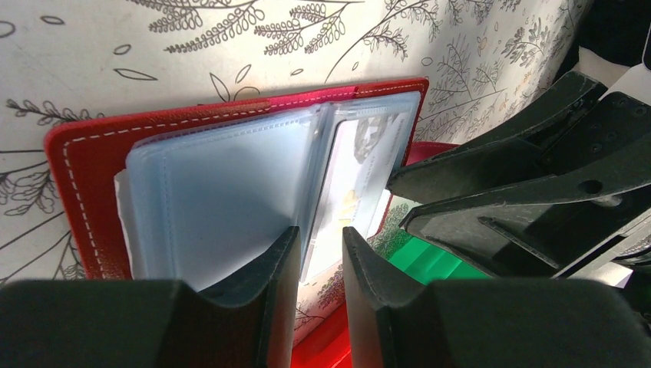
The depth at the surface at [216, 67] is 3.6 inches.
Relative to the camera, the surface at [180, 268] sits at a depth of 4.1 inches.
Comparing the surface at [143, 123] with the surface at [580, 204], the nearer to the camera is the surface at [143, 123].
